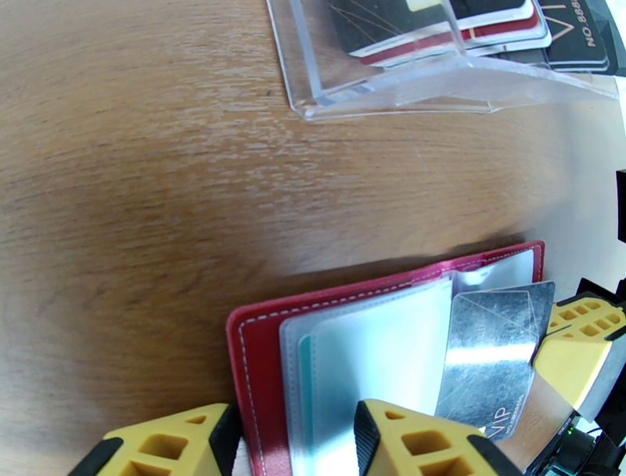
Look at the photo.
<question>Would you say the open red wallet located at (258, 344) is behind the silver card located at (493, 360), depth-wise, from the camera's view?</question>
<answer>No.</answer>
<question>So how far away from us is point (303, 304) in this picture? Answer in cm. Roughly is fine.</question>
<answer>9 cm.</answer>
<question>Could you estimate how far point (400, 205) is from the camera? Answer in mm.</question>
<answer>99 mm.</answer>
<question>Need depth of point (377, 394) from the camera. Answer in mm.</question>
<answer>97 mm.</answer>
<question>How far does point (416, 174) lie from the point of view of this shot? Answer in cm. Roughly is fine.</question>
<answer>10 cm.</answer>
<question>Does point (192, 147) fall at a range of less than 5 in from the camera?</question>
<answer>Yes.</answer>
